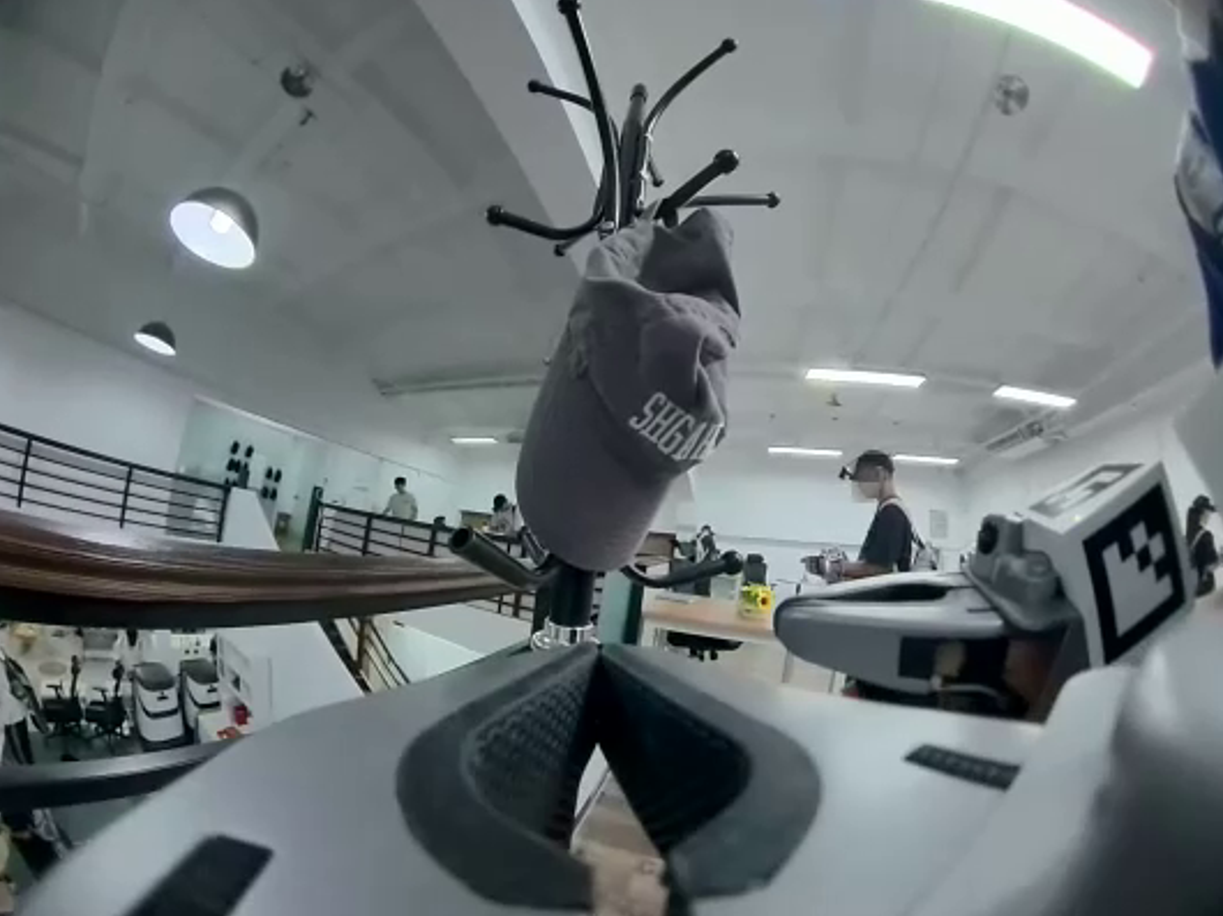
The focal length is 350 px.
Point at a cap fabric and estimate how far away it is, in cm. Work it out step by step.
Position in the image: (628, 407)
Edge pixels: (552, 355), (726, 418)
Span in the image = sqrt((726 - 552)^2 + (418 - 355)^2) = 185 px
True span ≈ 11.1 cm
Depth = focal length * true span / span in the image = 350 * 11.1 / 185 = 21.0 cm
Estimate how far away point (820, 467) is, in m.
5.10
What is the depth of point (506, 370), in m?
5.07
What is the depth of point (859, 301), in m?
2.67
